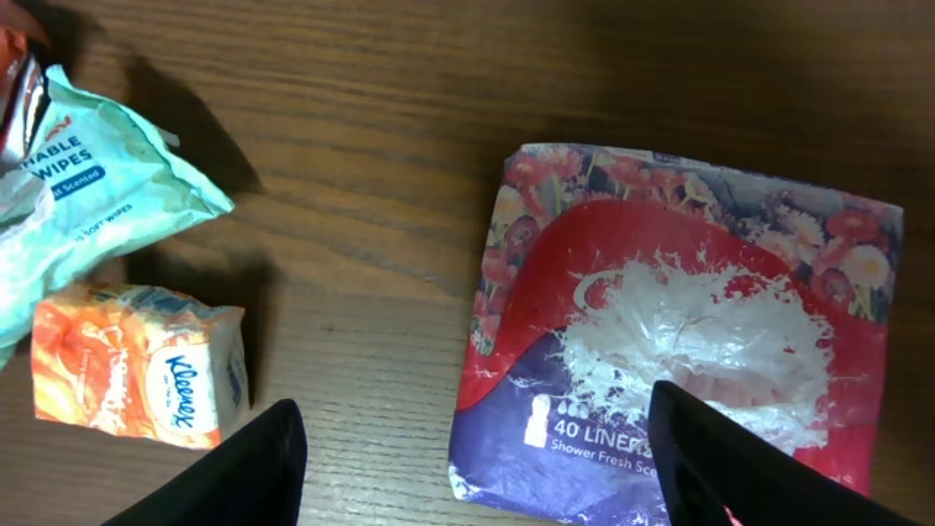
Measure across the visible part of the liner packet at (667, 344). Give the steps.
True size ≈ 12.3 cm
Opposite edges: (474, 318), (882, 374)
Size in pixels = √((882 − 474)² + (374 − 318)²) = 412 px
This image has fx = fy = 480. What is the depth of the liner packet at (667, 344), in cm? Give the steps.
Depth = focal length × true size / size in pixels = 480 × 12.3 / 412 = 14.3 cm
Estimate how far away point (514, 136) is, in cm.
20.5
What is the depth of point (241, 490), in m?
0.072
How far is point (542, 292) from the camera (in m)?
0.147
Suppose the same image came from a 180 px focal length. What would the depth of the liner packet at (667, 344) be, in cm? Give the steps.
Depth = focal length × true size / size in pixels = 180 × 12.3 / 412 = 5.4 cm
